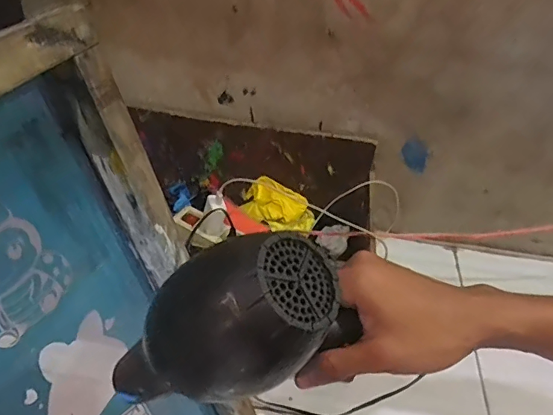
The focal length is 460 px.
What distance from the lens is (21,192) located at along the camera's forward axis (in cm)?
33.6

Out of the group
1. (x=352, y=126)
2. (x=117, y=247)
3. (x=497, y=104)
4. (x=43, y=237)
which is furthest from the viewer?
(x=352, y=126)

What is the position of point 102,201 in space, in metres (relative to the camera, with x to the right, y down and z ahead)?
(-0.153, -0.006, 0.406)

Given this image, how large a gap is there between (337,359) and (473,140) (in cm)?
61.2

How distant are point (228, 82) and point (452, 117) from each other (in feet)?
1.22

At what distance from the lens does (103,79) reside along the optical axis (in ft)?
1.15

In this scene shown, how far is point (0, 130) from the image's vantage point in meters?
0.32

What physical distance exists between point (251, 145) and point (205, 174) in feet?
0.35

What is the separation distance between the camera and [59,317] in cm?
37.2

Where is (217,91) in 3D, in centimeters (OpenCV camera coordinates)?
(-9.8, -19.2, 77.1)

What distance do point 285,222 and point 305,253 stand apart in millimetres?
558

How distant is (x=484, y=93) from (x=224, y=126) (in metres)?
0.41

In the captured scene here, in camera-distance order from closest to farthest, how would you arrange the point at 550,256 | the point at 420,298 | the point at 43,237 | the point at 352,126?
the point at 420,298 → the point at 43,237 → the point at 352,126 → the point at 550,256

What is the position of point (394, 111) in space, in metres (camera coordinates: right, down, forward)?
(0.199, -0.162, 0.778)

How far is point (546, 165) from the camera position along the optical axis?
0.79m

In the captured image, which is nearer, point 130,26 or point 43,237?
point 43,237

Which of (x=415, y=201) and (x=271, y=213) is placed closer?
(x=271, y=213)

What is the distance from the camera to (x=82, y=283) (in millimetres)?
394

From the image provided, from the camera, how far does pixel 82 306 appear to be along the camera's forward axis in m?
0.39

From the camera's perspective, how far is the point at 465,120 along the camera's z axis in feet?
2.47

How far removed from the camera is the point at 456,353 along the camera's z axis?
289 millimetres

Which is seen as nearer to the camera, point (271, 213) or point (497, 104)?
point (497, 104)

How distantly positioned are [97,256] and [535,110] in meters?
0.64
